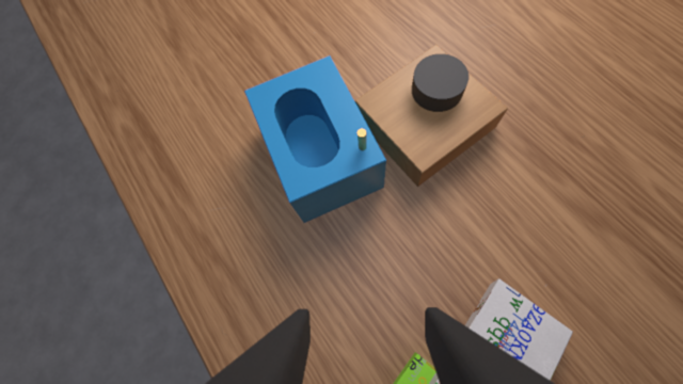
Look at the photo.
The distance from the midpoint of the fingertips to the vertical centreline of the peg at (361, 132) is 9 cm.
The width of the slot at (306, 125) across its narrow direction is 3 cm.
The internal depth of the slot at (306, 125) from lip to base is 3 cm.
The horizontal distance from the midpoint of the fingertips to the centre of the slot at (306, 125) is 11 cm.
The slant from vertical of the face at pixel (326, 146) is 90 deg.
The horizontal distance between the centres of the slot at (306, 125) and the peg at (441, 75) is 8 cm.
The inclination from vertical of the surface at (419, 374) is 90 deg.
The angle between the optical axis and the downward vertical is 20 deg.
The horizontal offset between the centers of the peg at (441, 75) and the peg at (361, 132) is 7 cm.
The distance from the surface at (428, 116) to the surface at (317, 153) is 7 cm.
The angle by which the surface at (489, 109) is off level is 0 deg.
